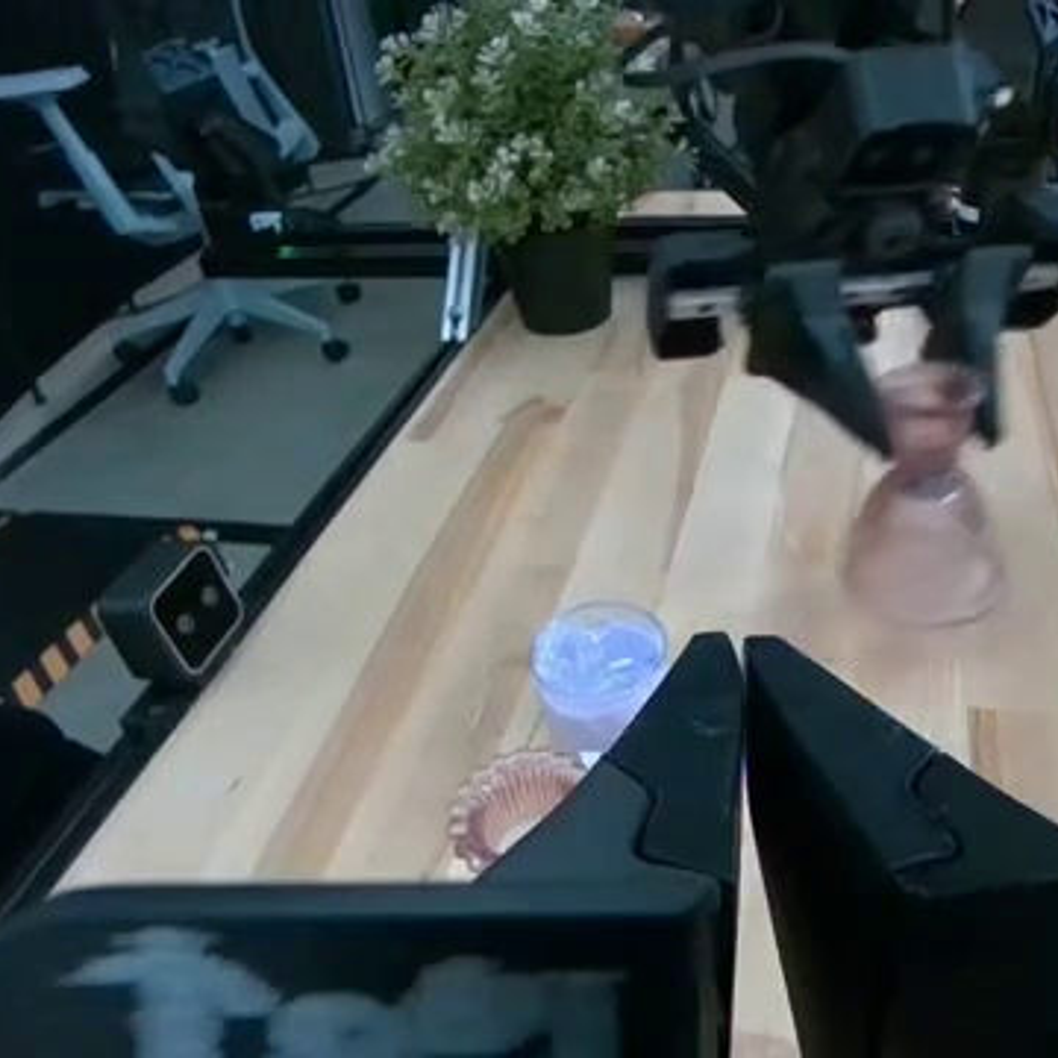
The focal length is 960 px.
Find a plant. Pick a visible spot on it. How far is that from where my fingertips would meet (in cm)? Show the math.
Where the fingertips would meet: pixel (759, 693), depth ≈ 10.9 cm
Plant: pixel (530, 145), depth ≈ 53.5 cm
Ahead = object depth − fingertip depth = 53.5 − 10.9 = 42.6 cm
Right of the fingertips ≈ -8.6 cm
Down from the fingertips ≈ -23.2 cm
Straight-line distance = √(ahead² + right² + down²) = √(42.6² + (-8.6)² + (-23.2)²) = 49.3 cm
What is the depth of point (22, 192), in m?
2.376
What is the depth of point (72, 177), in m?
2.345
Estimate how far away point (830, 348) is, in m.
0.357
